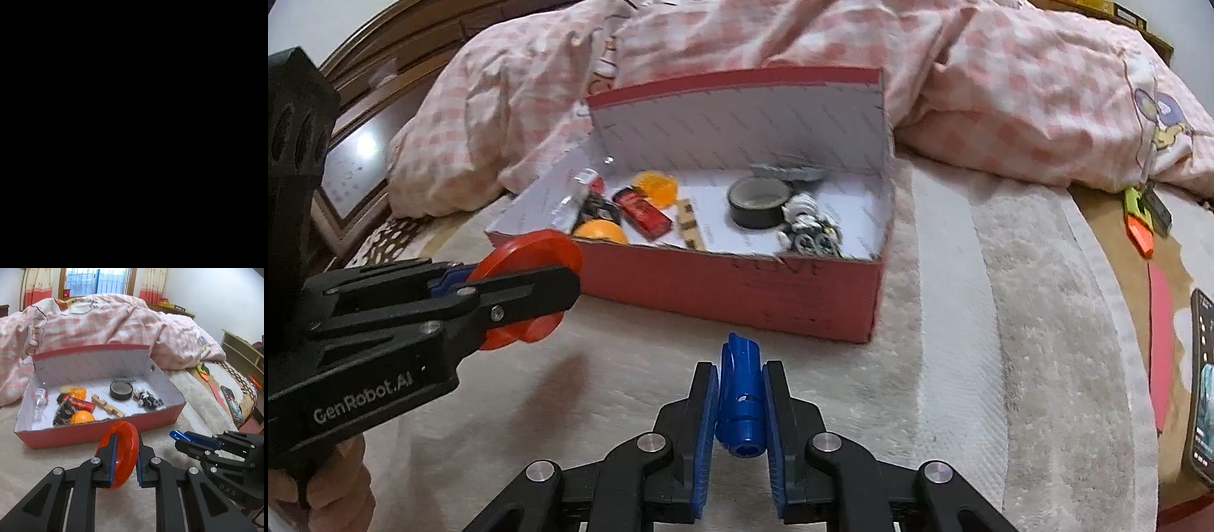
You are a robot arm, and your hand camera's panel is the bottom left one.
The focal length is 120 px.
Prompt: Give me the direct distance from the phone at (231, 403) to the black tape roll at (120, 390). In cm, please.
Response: 40.4

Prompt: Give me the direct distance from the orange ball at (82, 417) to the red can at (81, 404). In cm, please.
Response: 5.8

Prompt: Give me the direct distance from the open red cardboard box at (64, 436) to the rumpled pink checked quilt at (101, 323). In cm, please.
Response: 27.0

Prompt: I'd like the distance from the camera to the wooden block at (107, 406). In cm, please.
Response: 23.0

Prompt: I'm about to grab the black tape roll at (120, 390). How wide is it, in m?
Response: 0.047

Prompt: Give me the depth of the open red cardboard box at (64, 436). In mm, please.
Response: 155

